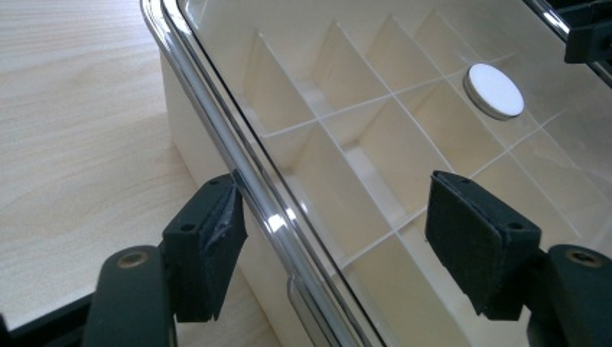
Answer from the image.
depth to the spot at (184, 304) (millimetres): 68
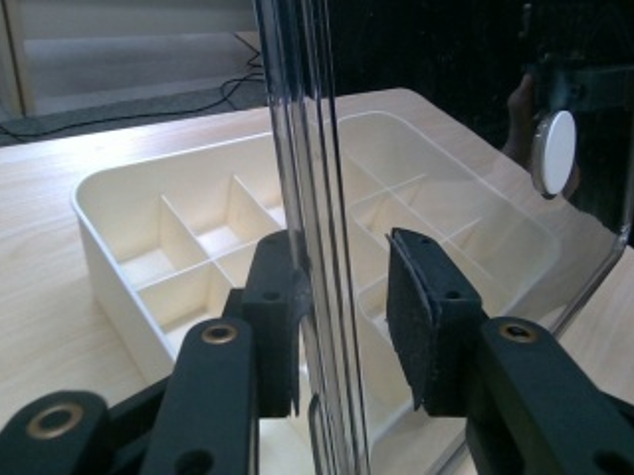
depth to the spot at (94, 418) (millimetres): 54
